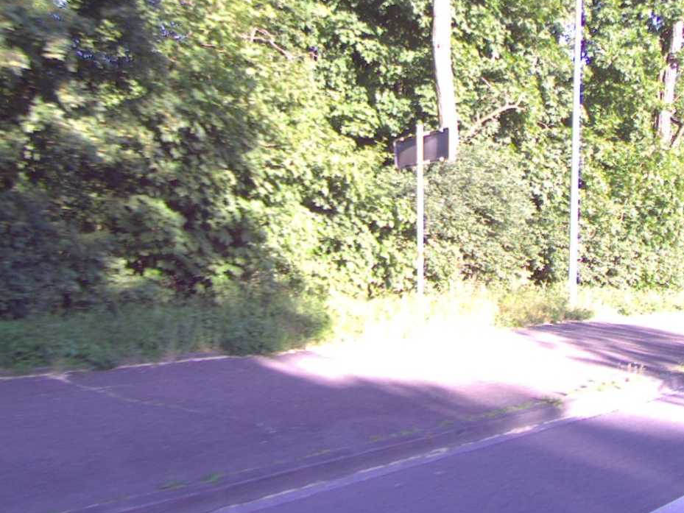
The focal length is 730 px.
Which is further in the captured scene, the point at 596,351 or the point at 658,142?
the point at 658,142

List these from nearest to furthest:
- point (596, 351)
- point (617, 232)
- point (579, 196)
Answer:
point (596, 351)
point (579, 196)
point (617, 232)

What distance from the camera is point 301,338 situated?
9.49 m

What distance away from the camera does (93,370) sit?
7.24 m

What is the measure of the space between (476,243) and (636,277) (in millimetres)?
6074

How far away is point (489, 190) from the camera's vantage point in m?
14.4

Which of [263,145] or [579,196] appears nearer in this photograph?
[263,145]

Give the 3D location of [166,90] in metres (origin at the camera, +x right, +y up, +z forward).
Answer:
(-2.17, 1.97, 8.87)

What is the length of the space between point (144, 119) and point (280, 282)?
3013 millimetres

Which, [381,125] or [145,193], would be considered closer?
[145,193]

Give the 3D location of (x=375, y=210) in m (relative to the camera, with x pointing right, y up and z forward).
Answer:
(0.58, 0.81, 13.22)

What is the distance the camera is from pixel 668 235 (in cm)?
1875

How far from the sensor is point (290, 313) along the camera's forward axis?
9.84 m

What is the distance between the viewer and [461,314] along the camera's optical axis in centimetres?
1195

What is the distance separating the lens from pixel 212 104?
9688 mm

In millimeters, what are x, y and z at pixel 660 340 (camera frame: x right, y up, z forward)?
(4948, -1266, 11872)

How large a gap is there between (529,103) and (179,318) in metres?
10.0

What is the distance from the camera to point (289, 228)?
11.4m

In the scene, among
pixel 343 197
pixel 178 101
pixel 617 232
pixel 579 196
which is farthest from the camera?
pixel 617 232

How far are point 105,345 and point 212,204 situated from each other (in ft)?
9.19

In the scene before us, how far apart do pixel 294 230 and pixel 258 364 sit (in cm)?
428

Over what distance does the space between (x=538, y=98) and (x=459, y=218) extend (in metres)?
3.67

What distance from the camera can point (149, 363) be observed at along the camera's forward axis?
7.83 m
